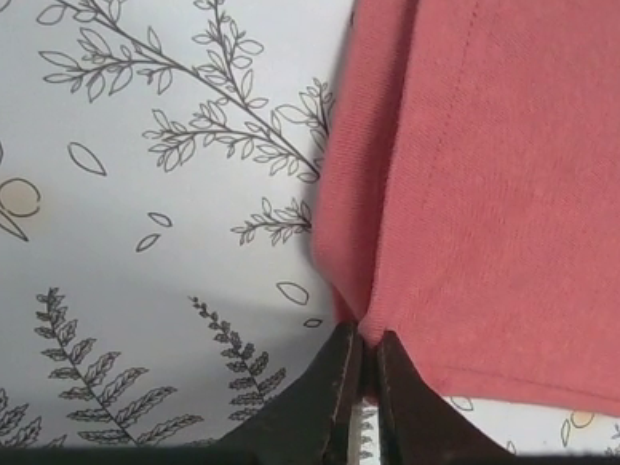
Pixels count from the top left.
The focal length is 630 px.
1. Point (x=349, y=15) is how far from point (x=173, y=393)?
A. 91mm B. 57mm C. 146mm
A
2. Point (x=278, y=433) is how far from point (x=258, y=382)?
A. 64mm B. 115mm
A
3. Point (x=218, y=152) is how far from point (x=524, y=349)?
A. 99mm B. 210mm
A
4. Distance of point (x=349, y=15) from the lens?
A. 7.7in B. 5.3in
B
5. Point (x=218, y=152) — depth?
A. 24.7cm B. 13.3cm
B
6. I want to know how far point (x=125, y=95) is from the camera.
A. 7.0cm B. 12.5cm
B
